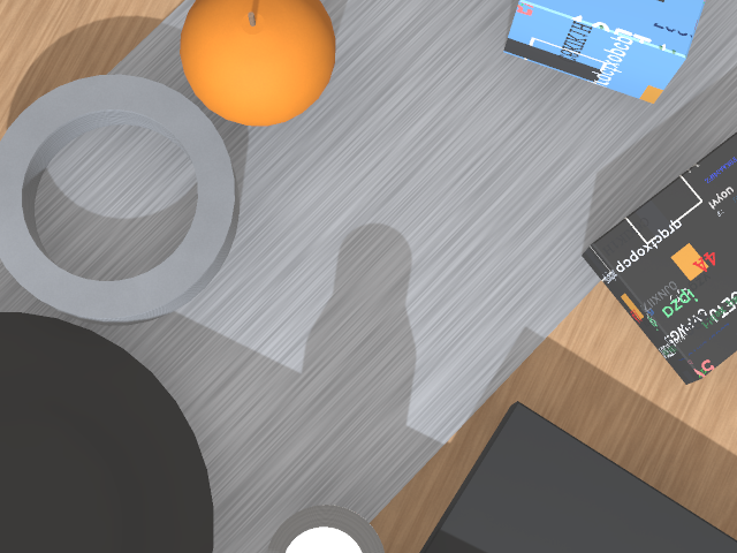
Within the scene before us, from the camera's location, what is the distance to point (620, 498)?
0.568m

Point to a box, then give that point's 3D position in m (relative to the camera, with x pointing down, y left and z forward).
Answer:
(712, 257), at (-0.008, -0.146, 0.584)

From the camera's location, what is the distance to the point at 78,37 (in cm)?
63.0

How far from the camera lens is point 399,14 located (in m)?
0.631

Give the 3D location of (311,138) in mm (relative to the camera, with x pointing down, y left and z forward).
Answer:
(-62, 26, 621)

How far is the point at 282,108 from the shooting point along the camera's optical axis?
1.905ft

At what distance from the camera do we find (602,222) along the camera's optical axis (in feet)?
2.018

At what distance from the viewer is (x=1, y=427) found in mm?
594

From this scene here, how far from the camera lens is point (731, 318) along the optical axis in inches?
22.80

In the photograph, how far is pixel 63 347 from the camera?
23.27 inches

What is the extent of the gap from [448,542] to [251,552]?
87 millimetres

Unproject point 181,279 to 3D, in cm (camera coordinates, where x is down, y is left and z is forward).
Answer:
(0.1, 8.0, 58.5)

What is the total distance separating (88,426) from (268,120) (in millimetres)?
153

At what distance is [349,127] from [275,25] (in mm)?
73

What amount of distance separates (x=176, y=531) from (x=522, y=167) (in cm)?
22.0
